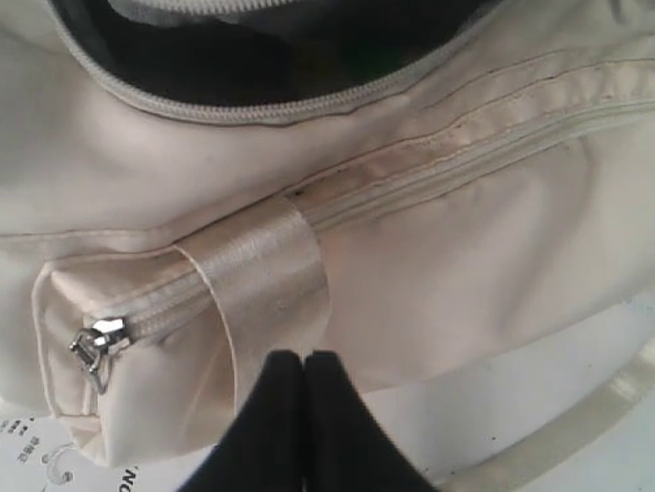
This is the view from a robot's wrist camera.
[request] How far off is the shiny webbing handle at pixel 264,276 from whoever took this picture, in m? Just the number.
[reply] 0.142
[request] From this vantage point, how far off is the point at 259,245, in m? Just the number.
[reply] 0.142
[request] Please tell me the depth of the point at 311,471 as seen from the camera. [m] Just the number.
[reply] 0.091
